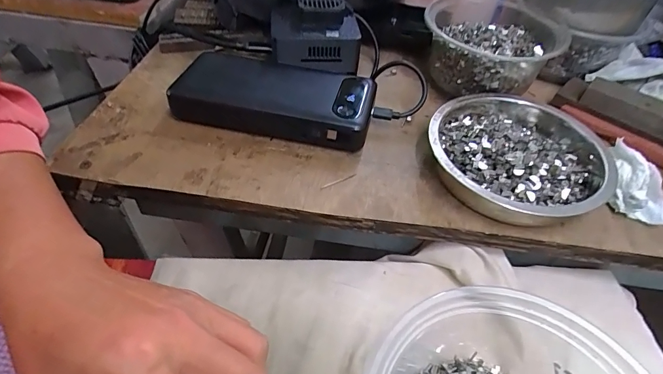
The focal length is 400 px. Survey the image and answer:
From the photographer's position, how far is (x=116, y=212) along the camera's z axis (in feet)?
0.951

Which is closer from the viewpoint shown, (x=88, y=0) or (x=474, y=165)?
(x=474, y=165)

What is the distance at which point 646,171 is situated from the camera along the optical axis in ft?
0.870

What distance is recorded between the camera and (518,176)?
0.822 ft

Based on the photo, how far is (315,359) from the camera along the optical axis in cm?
21.9

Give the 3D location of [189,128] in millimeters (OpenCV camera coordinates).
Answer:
(-113, -47, 315)

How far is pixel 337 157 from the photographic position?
0.980 feet

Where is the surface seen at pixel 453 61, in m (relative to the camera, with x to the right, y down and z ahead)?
(0.097, -0.101, 0.317)

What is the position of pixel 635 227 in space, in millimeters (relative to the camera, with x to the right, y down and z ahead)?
(204, 27, 265)

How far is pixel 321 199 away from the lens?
10.56 inches

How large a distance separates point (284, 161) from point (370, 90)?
0.097m

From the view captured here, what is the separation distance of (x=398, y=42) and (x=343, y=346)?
30.7cm

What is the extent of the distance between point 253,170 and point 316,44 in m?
0.132

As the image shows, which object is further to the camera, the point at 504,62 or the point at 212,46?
the point at 212,46

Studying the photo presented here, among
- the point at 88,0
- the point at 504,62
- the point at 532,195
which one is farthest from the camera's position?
the point at 88,0

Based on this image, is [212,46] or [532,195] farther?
[212,46]

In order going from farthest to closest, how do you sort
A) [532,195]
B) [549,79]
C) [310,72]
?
[549,79]
[310,72]
[532,195]

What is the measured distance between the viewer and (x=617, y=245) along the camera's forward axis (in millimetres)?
252

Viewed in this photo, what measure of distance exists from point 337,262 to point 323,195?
0.158 ft

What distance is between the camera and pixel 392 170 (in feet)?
0.961

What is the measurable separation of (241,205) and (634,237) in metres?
0.259

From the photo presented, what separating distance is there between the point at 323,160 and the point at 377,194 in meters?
0.050

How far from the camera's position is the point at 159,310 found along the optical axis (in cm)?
17.8
